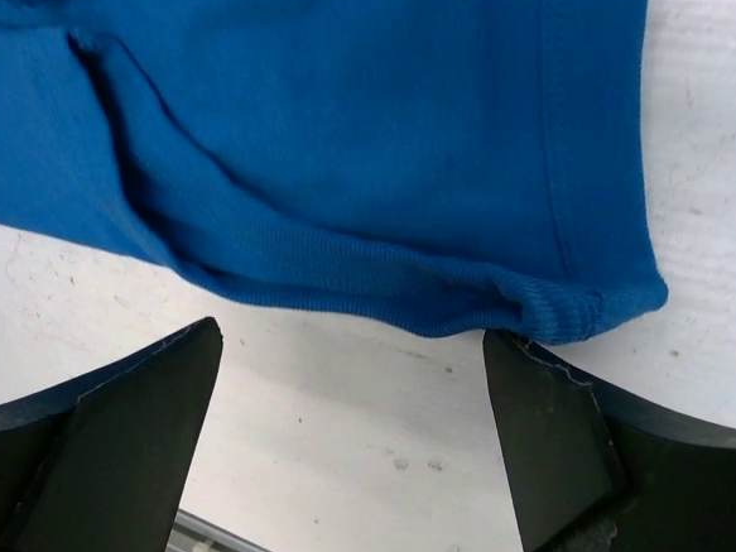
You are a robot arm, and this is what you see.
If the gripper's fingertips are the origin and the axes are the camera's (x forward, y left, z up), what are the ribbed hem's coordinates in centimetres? -2.9, -6.1, 8.4
